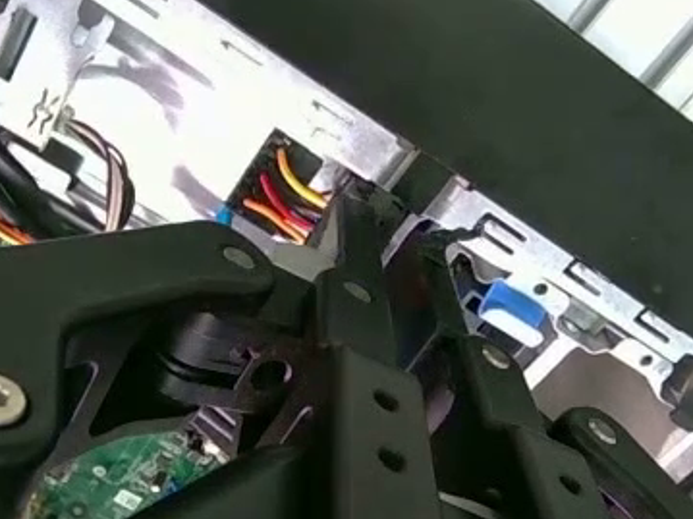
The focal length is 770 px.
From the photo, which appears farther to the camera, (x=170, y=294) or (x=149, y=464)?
(x=149, y=464)

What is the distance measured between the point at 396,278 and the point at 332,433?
0.08 metres

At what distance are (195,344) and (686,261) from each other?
0.11 meters

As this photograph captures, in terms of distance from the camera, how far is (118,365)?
9.7 centimetres

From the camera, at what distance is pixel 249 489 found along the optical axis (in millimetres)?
77

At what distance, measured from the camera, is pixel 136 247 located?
0.332ft

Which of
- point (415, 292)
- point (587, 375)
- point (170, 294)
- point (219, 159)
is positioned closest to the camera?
point (170, 294)

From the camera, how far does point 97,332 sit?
0.09 meters

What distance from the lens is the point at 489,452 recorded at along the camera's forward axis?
10.4 centimetres

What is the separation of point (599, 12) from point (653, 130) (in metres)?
0.18

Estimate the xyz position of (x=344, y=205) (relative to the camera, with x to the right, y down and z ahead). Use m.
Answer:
(-0.001, -0.011, 0.161)

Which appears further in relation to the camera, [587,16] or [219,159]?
[219,159]

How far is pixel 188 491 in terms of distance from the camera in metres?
0.07

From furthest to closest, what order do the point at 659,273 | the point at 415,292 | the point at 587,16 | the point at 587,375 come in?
the point at 587,16 > the point at 587,375 > the point at 659,273 > the point at 415,292

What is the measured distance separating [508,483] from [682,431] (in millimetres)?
126

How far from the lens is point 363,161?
0.17m

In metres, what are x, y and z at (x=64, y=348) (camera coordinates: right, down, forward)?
(-0.030, 0.009, 0.079)

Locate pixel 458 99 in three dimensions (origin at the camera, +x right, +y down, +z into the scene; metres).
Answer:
(0.022, -0.032, 0.156)

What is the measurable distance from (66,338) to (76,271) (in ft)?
0.04

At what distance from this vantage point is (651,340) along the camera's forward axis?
0.603 feet

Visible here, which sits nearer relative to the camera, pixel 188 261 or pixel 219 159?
pixel 188 261

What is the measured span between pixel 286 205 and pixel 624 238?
7.8 cm

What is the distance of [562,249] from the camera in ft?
0.56
